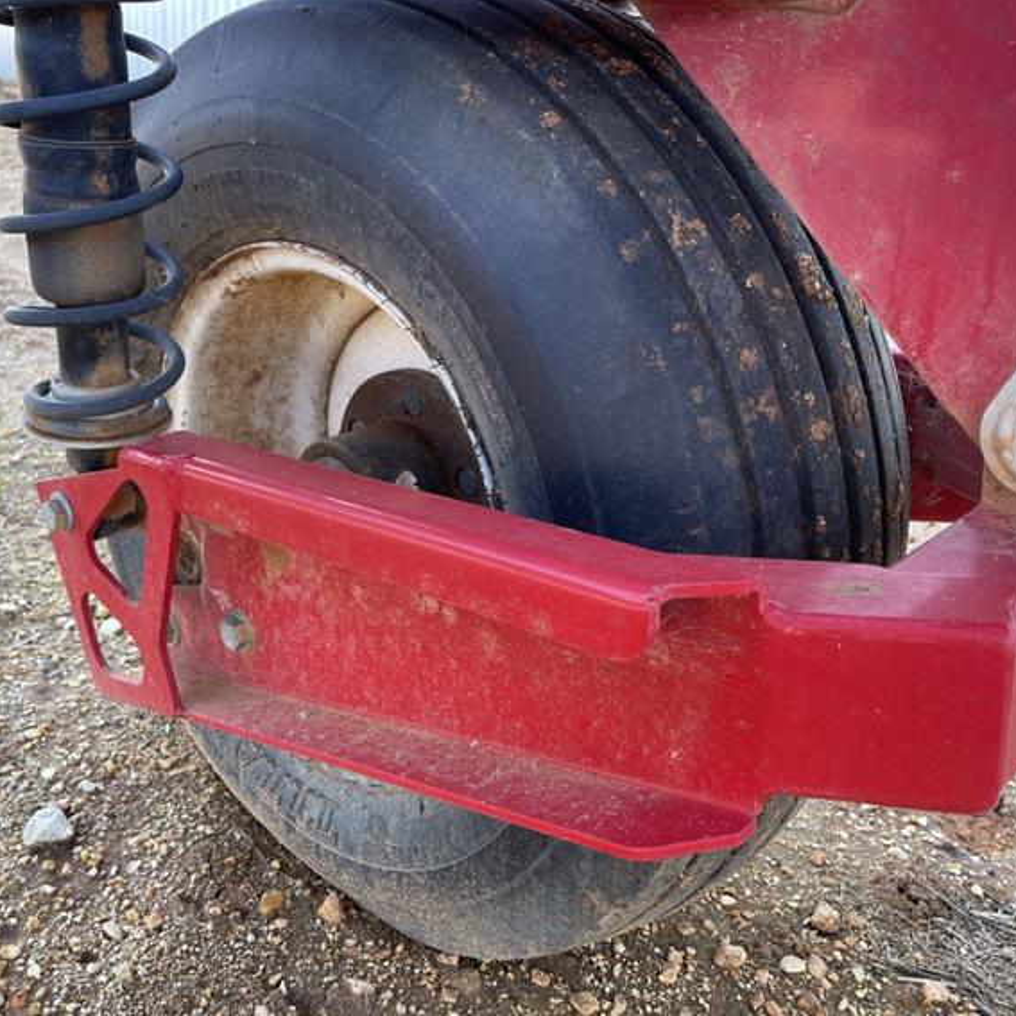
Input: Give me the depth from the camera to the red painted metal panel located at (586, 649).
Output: Approximately 1.20 meters.
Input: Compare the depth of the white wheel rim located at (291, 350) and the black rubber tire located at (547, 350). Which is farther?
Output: The white wheel rim.
